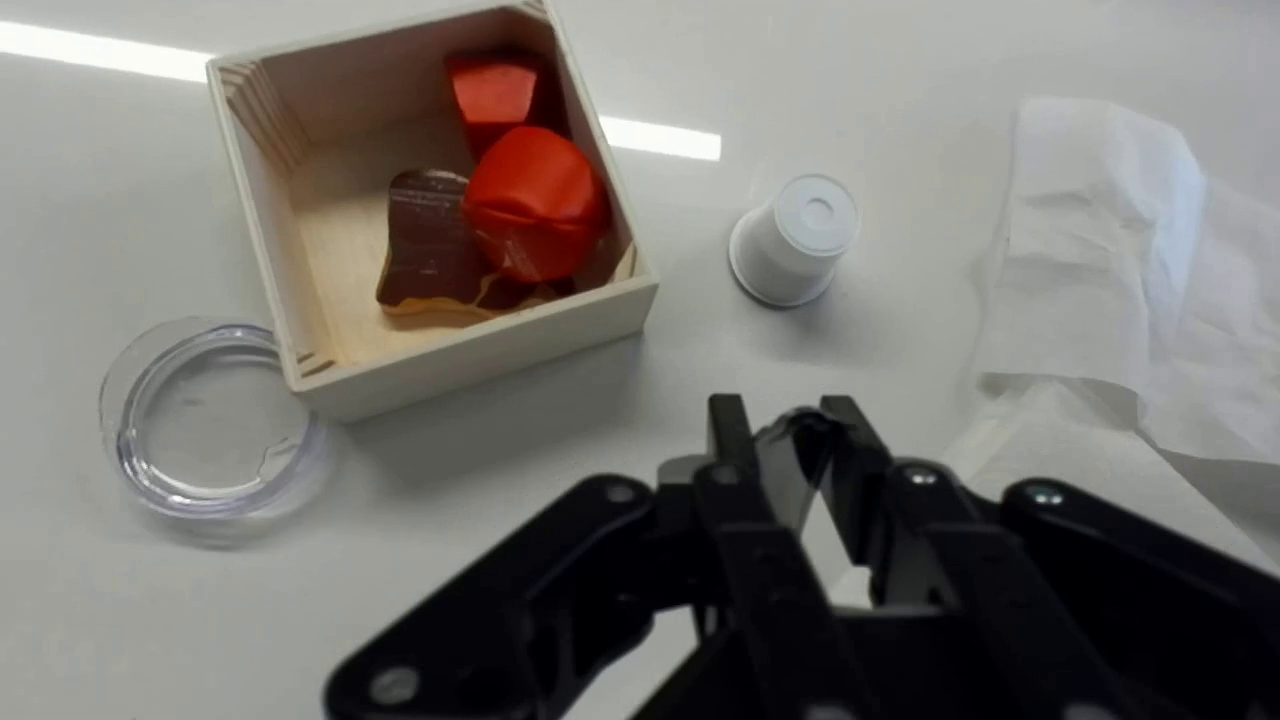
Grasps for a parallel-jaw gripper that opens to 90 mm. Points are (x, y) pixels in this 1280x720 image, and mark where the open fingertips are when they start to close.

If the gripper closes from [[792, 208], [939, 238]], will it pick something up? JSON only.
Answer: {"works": false, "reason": "finger_hits_object"}

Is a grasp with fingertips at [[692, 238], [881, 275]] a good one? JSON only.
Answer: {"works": true}

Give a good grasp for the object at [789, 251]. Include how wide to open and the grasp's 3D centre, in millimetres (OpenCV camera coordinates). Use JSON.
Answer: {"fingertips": [[733, 203], [847, 290]], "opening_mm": 63, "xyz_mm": [64, -52, 325]}

